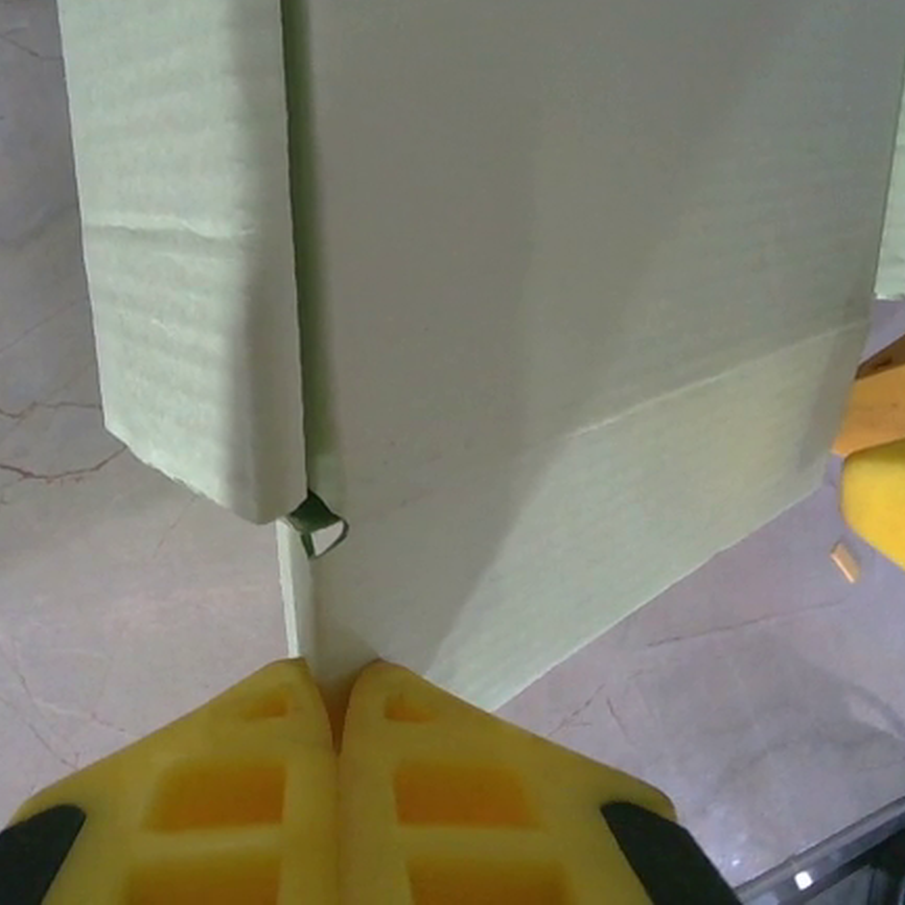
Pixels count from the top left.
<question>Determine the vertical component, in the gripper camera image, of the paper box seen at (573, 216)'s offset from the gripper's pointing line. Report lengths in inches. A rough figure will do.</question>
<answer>Up: 2 inches.</answer>
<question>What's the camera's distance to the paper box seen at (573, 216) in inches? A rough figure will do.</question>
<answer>4 inches.</answer>
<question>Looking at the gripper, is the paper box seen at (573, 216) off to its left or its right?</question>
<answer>Right.</answer>
